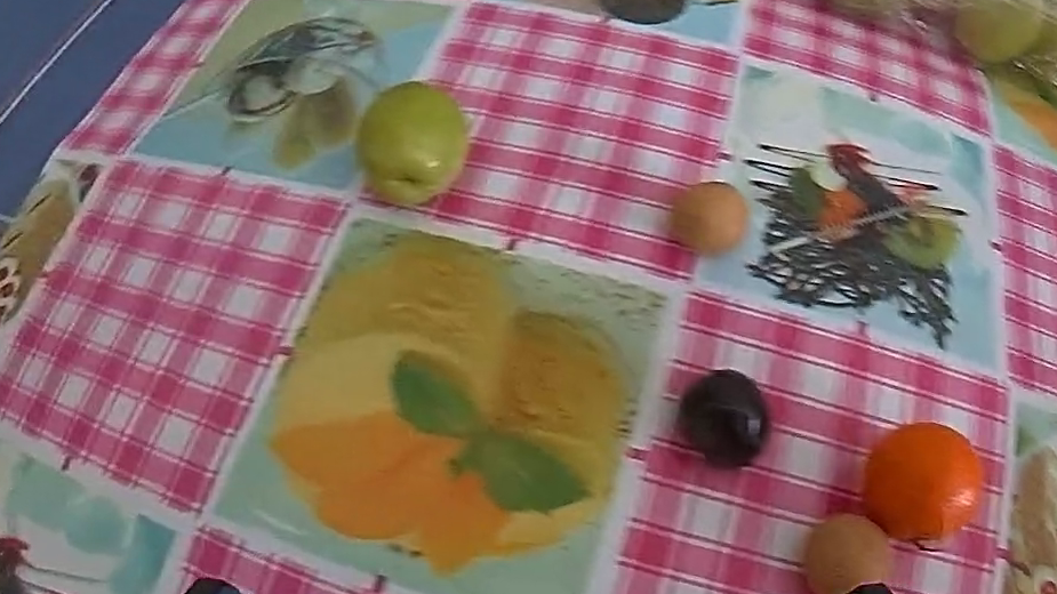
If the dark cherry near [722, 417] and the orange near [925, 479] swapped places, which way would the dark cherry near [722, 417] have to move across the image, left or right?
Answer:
right
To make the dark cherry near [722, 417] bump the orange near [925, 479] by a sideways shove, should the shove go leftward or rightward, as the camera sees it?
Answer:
rightward
